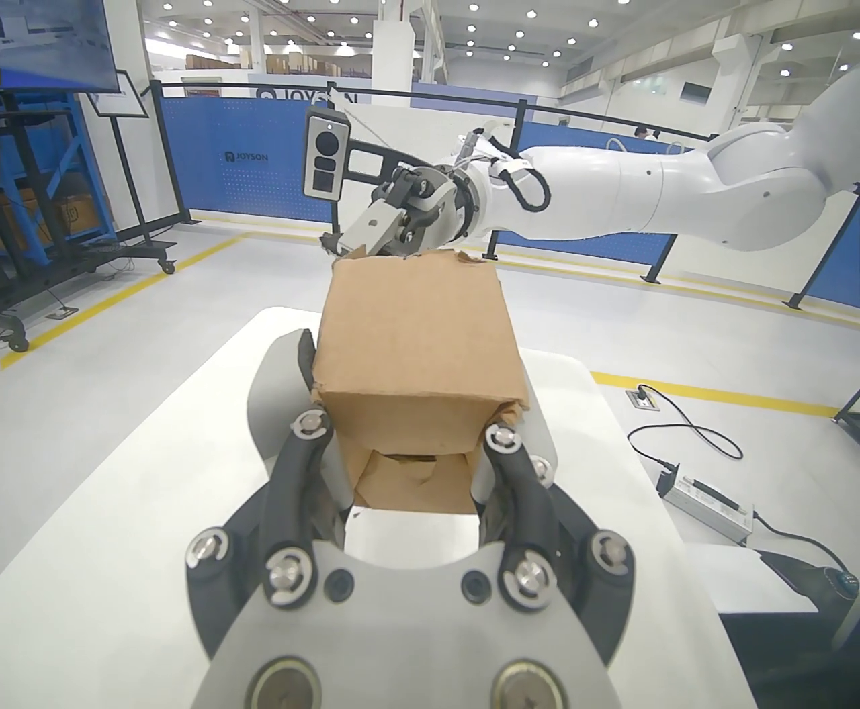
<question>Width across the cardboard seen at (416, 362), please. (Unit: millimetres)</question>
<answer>Approximately 64 millimeters</answer>
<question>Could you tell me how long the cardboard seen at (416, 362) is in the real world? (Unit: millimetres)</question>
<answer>Approximately 104 millimeters</answer>
